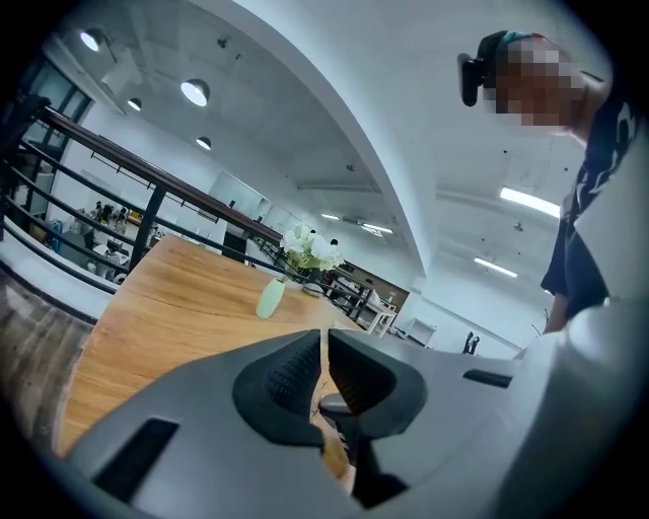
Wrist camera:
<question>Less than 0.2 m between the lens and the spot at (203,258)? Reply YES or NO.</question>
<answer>NO</answer>
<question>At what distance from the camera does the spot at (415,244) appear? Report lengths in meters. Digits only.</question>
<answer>2.80</answer>
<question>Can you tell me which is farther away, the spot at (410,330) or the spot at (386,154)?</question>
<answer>spot at (410,330)</answer>
